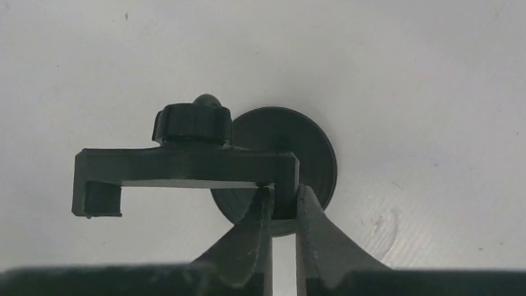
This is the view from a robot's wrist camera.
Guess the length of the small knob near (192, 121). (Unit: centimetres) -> Roughly 2.8 cm at its longest.
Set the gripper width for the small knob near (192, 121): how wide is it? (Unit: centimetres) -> Approximately 1.5 cm.
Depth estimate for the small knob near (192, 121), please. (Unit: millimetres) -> Around 136 mm.
